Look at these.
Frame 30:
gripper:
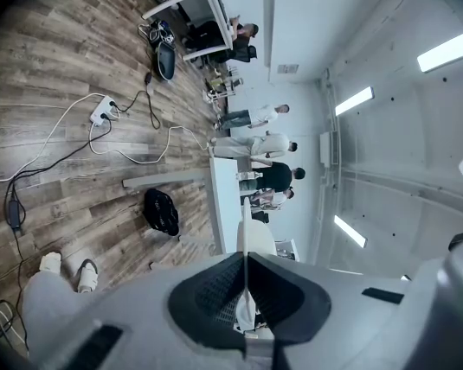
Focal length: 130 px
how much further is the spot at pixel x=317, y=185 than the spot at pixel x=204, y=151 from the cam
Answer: 1.44 m
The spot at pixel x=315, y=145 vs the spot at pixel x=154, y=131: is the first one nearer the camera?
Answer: No
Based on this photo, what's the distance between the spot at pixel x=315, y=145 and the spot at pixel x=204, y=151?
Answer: 3.30 m
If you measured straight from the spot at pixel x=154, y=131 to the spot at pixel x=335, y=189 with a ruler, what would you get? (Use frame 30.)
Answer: 3.82 m
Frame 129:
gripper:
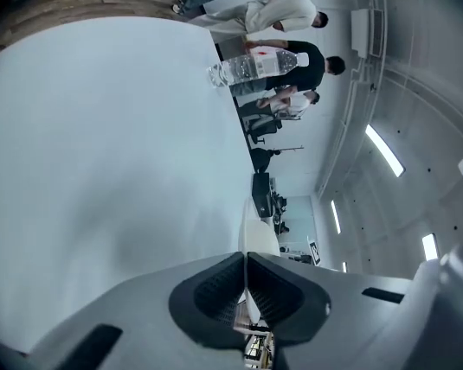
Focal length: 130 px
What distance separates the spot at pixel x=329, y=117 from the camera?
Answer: 2.84 m
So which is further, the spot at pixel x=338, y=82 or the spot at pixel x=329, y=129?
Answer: The spot at pixel x=329, y=129
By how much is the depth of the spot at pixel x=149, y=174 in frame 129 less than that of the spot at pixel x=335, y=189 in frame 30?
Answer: 2.62 m
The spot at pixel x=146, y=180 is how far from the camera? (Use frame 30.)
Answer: 0.77 m
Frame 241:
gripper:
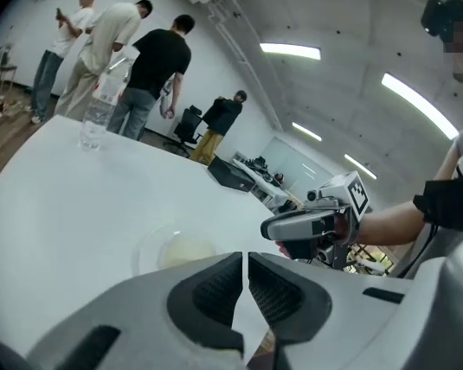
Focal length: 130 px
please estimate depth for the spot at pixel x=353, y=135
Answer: 3.46 m
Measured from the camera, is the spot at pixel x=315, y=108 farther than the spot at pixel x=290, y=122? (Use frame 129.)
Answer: No
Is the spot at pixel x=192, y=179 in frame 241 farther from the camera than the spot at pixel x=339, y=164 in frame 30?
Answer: No
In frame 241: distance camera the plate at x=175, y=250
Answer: 0.18 m
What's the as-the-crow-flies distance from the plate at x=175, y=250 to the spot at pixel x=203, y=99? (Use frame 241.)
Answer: 4.01 m
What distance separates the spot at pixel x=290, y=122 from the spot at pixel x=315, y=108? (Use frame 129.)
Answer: 0.78 m
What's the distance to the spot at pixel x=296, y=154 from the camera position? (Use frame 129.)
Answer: 4.16 m
